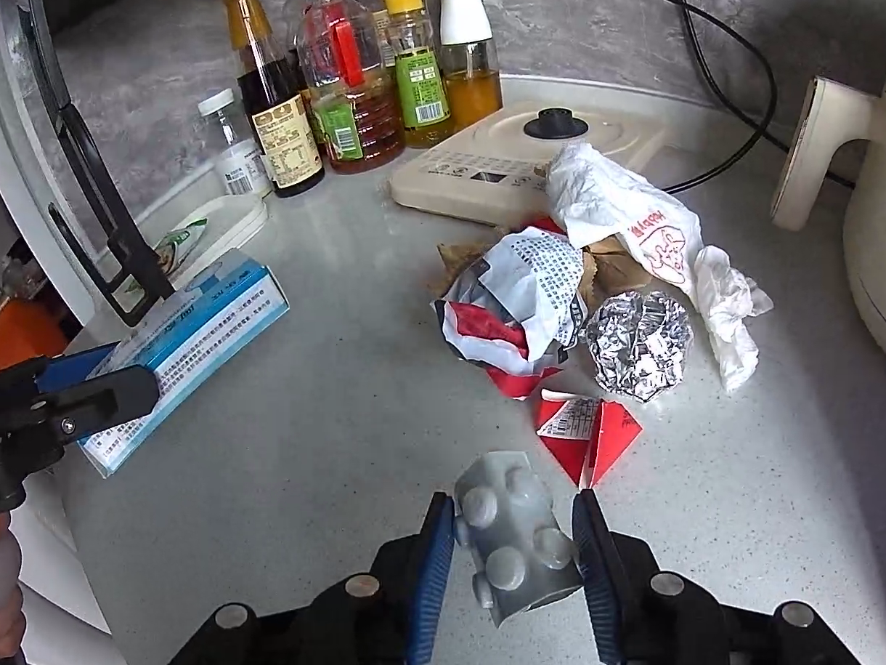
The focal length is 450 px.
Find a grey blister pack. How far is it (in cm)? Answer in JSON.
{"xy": [515, 543], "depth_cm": 10.8}
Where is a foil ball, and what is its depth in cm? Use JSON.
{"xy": [638, 340], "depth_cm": 18.1}
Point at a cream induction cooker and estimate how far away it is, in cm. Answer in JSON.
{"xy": [511, 158], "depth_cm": 31.4}
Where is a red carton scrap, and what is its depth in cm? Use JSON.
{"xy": [587, 434], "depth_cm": 18.9}
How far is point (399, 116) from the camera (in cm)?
38.8
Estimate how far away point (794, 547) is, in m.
0.149
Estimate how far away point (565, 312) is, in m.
0.178
